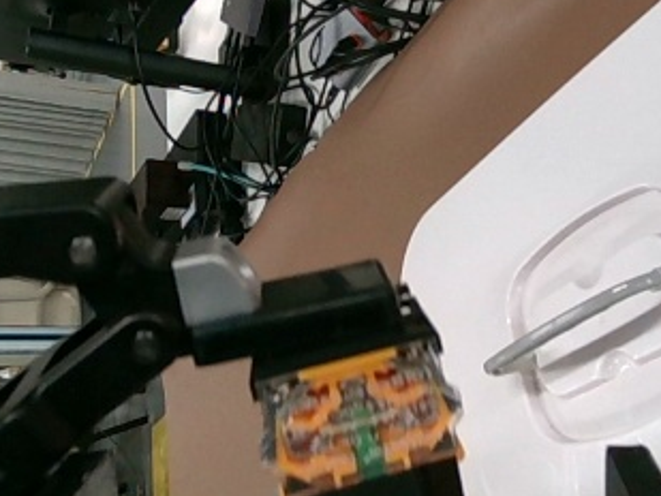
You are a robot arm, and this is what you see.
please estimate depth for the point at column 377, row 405 Close to 17.0 cm.
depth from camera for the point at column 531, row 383 Looks like 41.8 cm.
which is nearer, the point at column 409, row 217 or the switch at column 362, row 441 The switch at column 362, row 441 is nearer.
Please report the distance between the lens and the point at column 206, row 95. That's 148.4 cm.
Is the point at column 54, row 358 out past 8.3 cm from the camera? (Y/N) Y
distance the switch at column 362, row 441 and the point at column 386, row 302 Close to 3.0 cm.
